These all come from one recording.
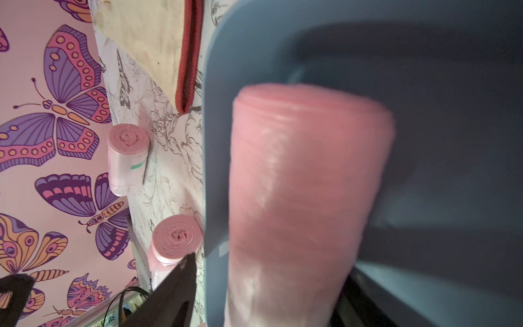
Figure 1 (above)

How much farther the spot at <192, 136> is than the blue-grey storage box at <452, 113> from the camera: 0.12 m.
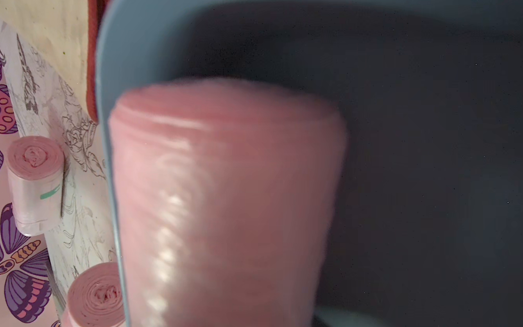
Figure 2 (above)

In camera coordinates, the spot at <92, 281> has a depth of 0.17 m.
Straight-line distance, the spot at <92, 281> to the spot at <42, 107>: 0.18 m.
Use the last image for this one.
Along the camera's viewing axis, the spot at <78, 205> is 0.24 m out.
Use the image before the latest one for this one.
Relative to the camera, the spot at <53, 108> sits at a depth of 0.39 m.
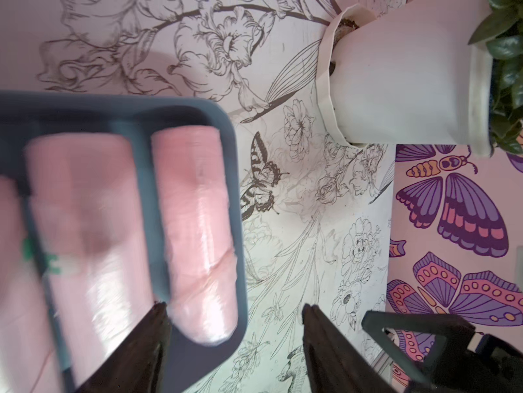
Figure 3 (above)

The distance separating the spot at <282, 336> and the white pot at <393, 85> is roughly 0.28 m.
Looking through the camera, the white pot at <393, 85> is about 0.22 m away.
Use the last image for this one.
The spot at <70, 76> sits 0.12 m from the camera.
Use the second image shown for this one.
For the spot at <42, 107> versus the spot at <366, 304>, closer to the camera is the spot at <366, 304>.
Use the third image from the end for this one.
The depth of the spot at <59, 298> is 0.52 m.
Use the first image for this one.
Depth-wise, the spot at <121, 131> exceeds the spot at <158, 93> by 0.04 m.
